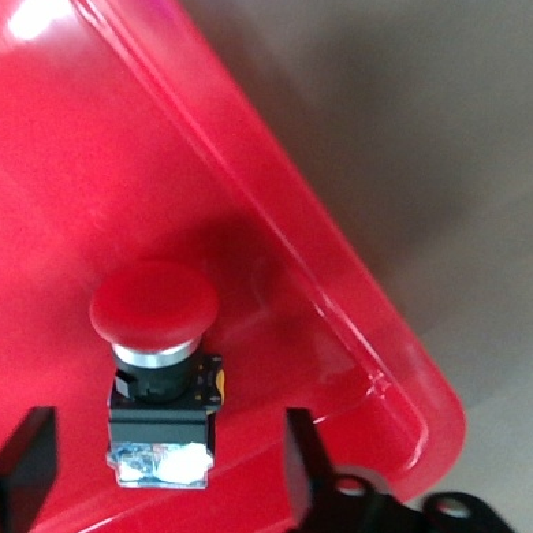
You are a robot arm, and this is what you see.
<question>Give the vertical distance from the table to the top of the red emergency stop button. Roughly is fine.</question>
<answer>about 34 mm</answer>
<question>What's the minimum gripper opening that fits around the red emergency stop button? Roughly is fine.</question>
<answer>about 39 mm</answer>
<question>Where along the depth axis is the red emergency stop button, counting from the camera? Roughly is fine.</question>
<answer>about 159 mm</answer>
